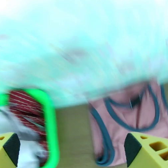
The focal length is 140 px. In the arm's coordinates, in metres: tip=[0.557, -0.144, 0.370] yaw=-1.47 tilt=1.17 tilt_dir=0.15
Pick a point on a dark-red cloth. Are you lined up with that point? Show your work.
Dark-red cloth: at (25, 105)
Spot straight below the gripper: (87, 159)
Error right in the picture ~ -0.176 m
Error up in the picture ~ 0.154 m
Picture right, in the arm's axes = (cos(yaw), sin(yaw)) = (cos(-1.47), sin(-1.47)) = (0.101, -0.995)
Picture up, in the arm's axes = (-sin(yaw), cos(yaw)) = (0.995, 0.101)
Move = error right * picture right + error up * picture up = -0.176 * (0.101, -0.995) + 0.154 * (0.995, 0.101) = (0.135, 0.191) m
Target = tip + move = (0.557, -0.144) + (0.135, 0.191) = (0.692, 0.047) m
Length of the move = sqrt(0.135**2 + 0.191**2) = 0.234 m
Lined up (within 0.02 m)? 0.234 >= 0.02, so no
